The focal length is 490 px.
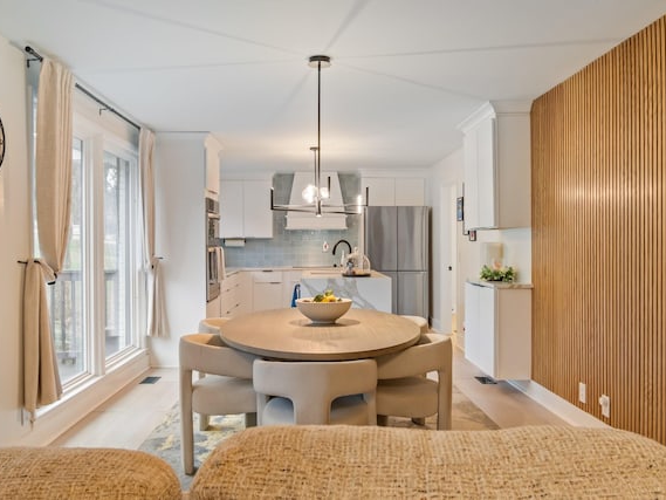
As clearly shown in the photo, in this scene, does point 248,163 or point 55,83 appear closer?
point 55,83

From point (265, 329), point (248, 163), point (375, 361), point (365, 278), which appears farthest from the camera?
point (248, 163)

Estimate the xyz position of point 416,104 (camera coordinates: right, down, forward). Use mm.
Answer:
(690, -1207, 4066)

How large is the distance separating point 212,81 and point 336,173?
4.56 metres

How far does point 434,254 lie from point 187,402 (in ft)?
17.4

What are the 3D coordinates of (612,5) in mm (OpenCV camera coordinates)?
(1352, -1183, 2389)

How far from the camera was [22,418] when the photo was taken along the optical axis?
2.83m

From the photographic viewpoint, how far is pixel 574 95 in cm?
344

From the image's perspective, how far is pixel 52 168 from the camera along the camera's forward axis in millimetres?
2937

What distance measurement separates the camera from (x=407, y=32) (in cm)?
265

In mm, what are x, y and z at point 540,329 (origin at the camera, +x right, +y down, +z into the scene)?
(1660, 639, 3946)

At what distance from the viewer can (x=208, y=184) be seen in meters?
5.15

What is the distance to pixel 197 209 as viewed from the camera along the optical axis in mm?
4981

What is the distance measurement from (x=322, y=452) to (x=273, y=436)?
81 millimetres

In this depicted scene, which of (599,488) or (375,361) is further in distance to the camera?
(375,361)

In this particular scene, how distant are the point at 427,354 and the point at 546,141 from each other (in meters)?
2.26

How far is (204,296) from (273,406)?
9.18ft

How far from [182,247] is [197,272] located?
0.98 ft

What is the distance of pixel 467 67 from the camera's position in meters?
3.21

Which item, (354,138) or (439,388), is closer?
(439,388)

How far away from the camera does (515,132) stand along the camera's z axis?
4099 mm

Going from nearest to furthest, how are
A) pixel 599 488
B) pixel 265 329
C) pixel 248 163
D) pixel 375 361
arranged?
pixel 599 488 < pixel 375 361 < pixel 265 329 < pixel 248 163

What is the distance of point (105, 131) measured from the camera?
4039mm
